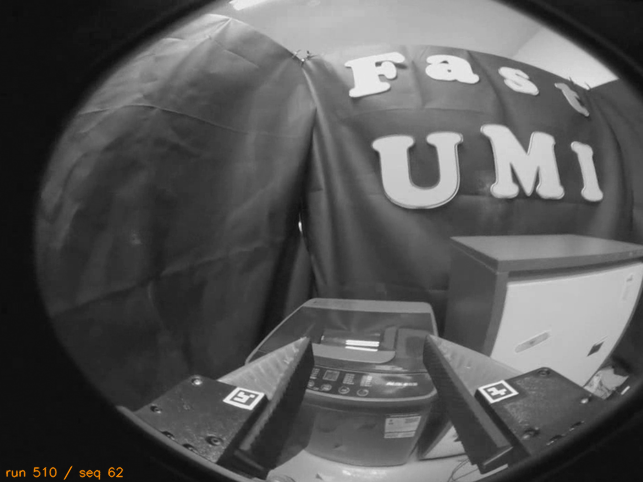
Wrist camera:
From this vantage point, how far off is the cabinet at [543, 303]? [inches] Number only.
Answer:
5.8
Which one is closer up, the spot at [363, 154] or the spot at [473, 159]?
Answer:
spot at [473, 159]
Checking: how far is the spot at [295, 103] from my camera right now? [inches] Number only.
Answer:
28.3
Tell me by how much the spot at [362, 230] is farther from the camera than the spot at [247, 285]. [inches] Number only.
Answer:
8.0
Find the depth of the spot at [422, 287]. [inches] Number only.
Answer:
26.7
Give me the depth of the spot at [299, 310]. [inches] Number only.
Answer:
23.3
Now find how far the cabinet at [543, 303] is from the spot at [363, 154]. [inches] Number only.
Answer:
28.5
